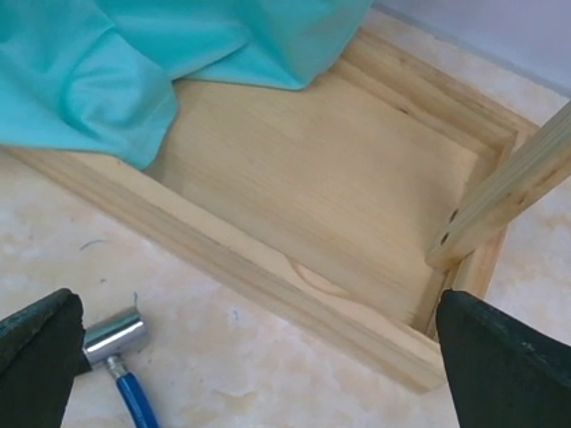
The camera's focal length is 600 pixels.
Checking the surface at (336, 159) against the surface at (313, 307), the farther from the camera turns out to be the surface at (336, 159).
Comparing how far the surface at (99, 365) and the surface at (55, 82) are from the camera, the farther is the surface at (55, 82).
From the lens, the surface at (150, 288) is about 39.6 cm away.
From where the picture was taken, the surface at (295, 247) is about 43.2 cm away.
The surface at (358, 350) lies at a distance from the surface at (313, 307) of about 4.8 cm.
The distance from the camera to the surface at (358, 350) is 39.4 cm.
